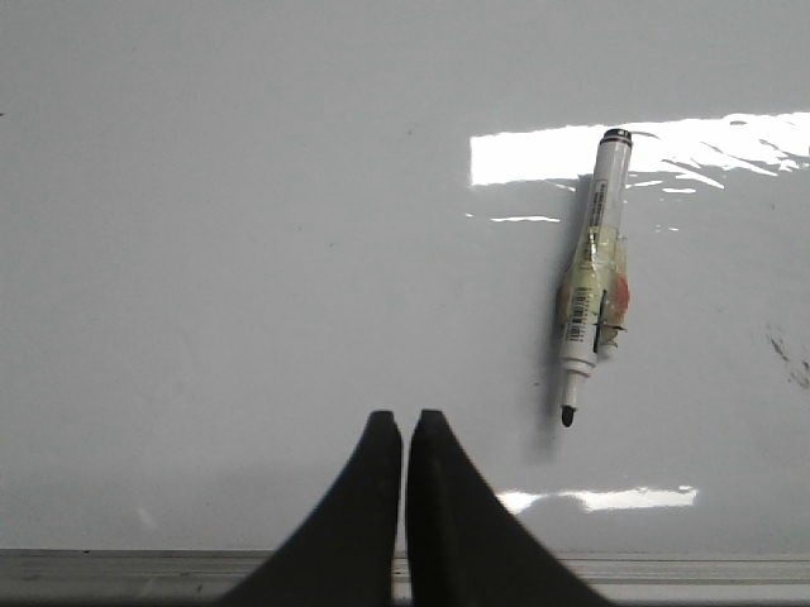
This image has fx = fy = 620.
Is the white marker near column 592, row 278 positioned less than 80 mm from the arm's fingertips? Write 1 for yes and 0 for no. 0
